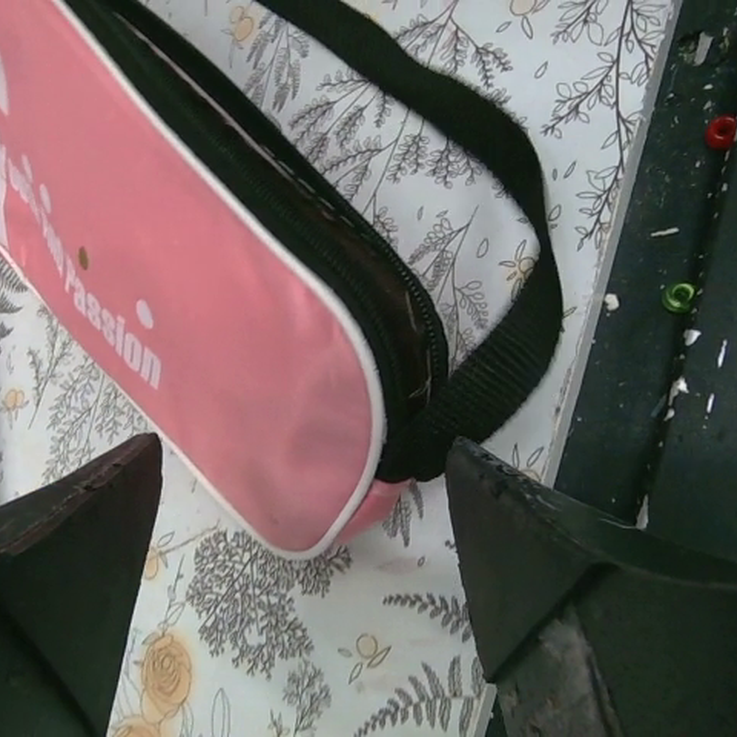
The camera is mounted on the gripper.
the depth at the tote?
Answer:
roughly 16.5 centimeters
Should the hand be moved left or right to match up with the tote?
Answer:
left
